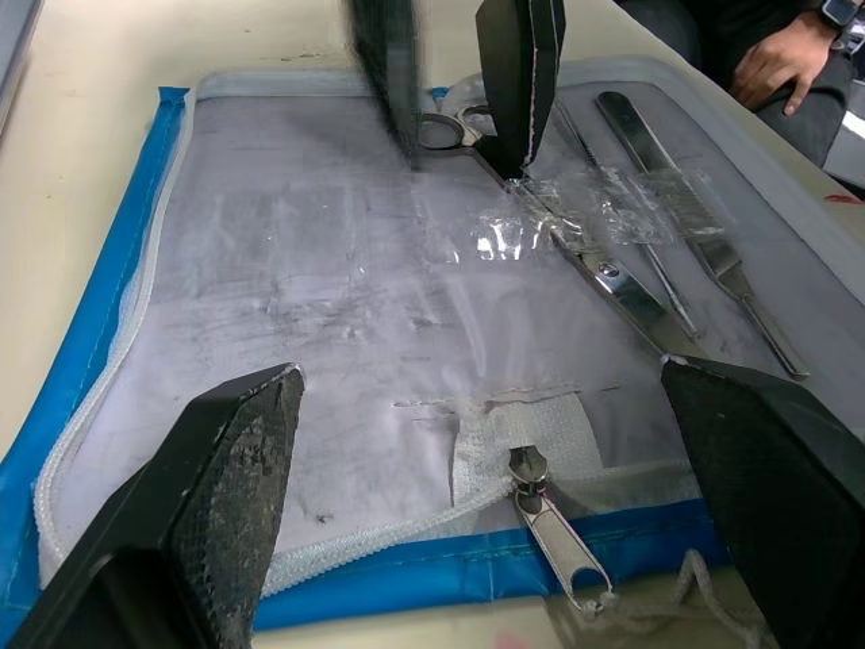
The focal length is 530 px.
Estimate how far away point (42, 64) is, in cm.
23.8
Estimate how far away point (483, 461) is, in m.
0.10
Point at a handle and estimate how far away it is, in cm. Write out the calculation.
Location: (771, 330)
Edges: (746, 295), (803, 379)
Apparent span = sqrt((803 - 746)^2 + (379 - 295)^2) = 102 px
True span: about 2.4 cm
Depth = focal length * true span / apparent span = 530 * 2.4 / 102 = 12.5 cm
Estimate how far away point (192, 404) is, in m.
0.07
